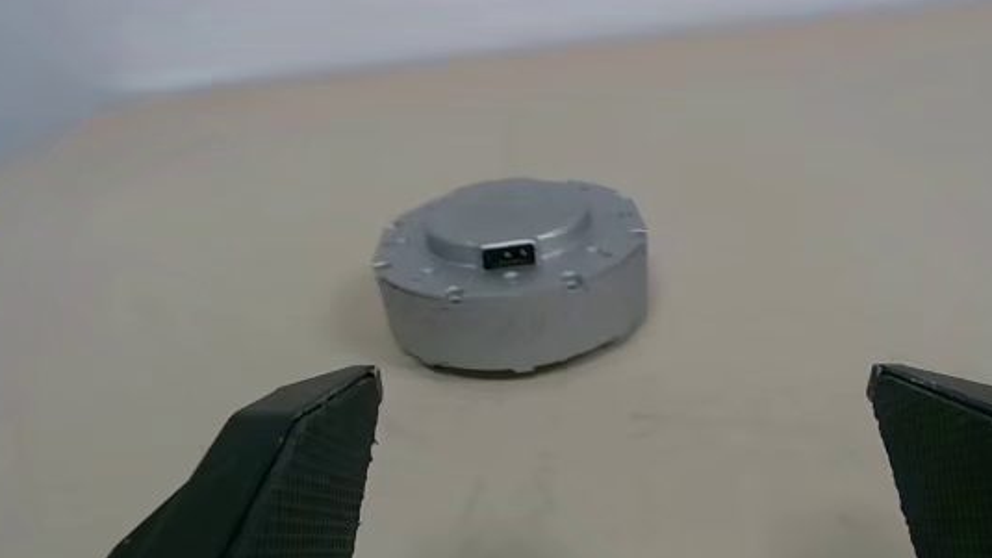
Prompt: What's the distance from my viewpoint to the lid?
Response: approximately 0.211 meters

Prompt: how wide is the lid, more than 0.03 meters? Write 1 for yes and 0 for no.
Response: 1

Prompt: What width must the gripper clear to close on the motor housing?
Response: approximately 0.081 meters

